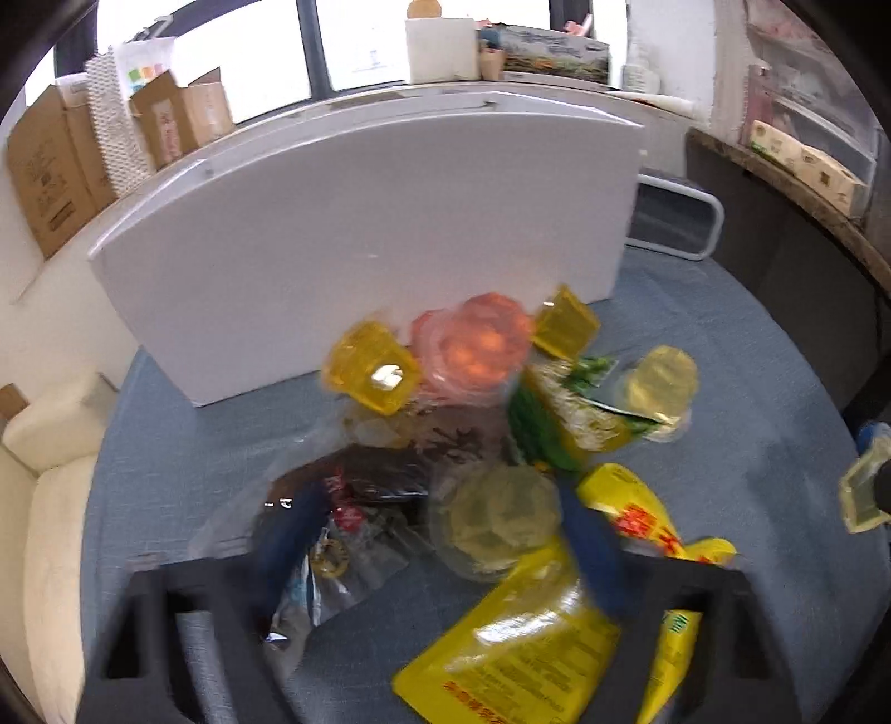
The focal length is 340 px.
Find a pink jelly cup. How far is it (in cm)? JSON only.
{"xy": [478, 346], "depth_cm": 13.5}
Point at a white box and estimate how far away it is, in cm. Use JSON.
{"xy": [362, 234], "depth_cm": 13.3}
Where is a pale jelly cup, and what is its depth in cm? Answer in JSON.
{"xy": [495, 518], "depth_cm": 10.1}
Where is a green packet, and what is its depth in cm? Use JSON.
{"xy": [563, 422], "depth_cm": 11.9}
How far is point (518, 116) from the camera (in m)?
0.11
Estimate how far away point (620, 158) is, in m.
0.13
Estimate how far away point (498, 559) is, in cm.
10.9
